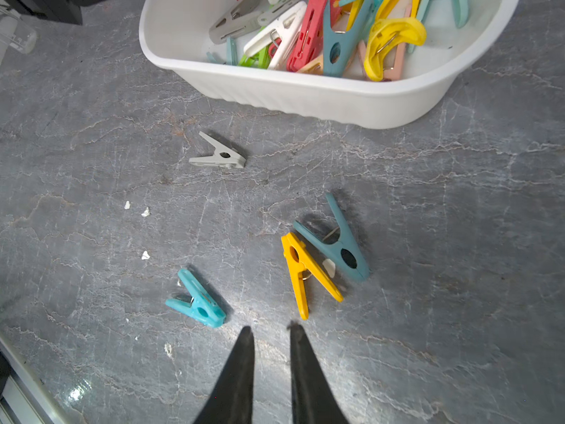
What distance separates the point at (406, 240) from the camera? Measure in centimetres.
Approximately 16.4 centimetres.
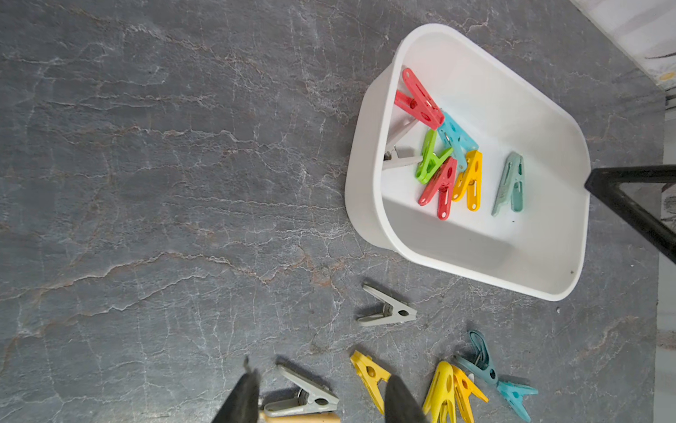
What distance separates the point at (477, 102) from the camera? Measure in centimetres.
Approximately 29.1 centimetres.
